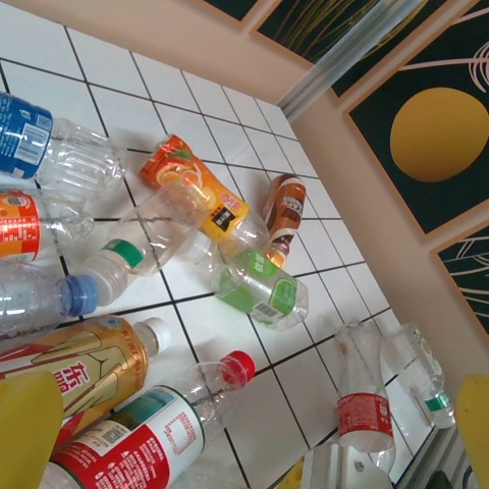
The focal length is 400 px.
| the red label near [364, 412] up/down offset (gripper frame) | down: 30.1 centimetres |
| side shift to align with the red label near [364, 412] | right: 12.5 centimetres |
